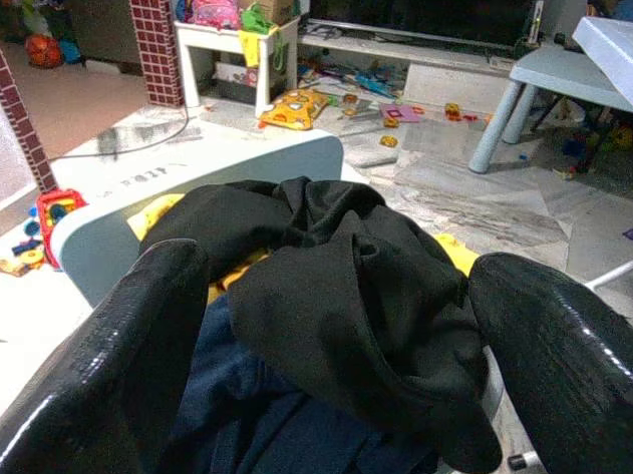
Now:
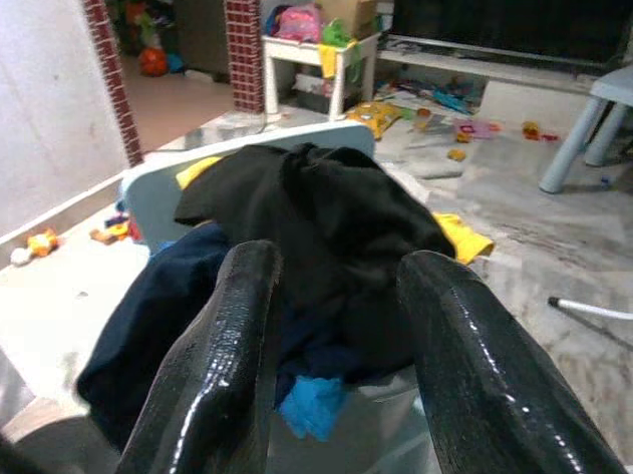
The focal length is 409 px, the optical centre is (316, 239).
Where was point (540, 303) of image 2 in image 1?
hidden
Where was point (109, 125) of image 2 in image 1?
[2, 133]
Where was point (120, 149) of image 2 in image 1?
[20, 160]
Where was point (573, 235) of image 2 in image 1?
[504, 213]
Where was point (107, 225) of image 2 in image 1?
[16, 253]
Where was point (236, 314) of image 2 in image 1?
on the gripper
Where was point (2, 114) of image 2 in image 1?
out of view
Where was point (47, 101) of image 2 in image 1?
out of view
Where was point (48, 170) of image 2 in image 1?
out of view
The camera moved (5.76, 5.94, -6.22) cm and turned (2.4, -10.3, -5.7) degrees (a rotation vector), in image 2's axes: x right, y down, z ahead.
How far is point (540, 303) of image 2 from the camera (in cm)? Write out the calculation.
In image 1: hidden, so can't triangulate
Depth by eye ≈ 114.3 cm
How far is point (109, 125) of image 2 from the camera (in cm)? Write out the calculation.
In image 1: (2, 133)
Lens distortion: small
Corrected for the turn = (2, 133) rotated by (-2.4, 10.3, 5.7) degrees = (117, 138)
Disparity in y = 138 − 125 = 13 px
Pixels from centre = 138 − 239 = -101 px
Depth = (focal length × move down − pixels from centre × move ahead) / disparity = (409 × 5.94 − (-101) × (-6.22)) / 13 = (2429.46 − 628.22) / 13 = 1801.24 / 13 = 138.6 cm
